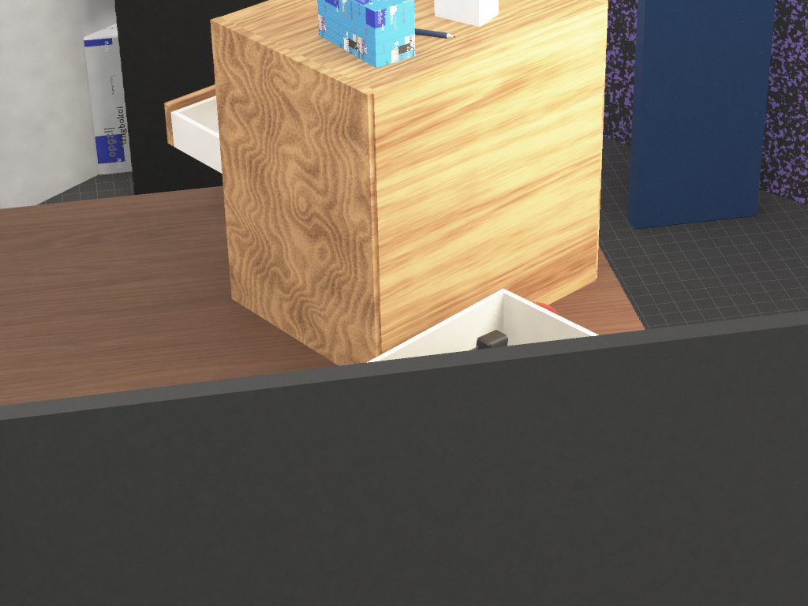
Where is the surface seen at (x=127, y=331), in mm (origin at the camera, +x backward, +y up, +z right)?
(-2661, -40, -385)

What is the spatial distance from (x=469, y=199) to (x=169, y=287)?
0.511 metres

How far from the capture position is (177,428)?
4.925ft

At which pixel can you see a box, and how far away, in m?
(370, 28), 2.350 m

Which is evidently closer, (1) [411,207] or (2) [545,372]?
(2) [545,372]

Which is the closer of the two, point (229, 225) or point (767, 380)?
point (767, 380)

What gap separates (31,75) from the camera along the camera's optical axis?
480.3cm

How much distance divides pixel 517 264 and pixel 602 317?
151 millimetres

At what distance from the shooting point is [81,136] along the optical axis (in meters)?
5.009

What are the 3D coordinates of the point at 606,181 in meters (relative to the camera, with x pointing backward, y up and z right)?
(-5.017, 0.320, 0.530)

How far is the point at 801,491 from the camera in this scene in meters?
1.653

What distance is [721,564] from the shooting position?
1680 millimetres

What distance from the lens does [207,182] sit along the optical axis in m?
4.971

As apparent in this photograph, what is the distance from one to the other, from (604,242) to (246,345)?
2240 millimetres

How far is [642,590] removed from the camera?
5.507 feet

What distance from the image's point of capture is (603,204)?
193.17 inches

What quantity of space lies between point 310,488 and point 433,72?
0.923 metres

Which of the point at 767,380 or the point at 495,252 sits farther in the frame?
the point at 495,252
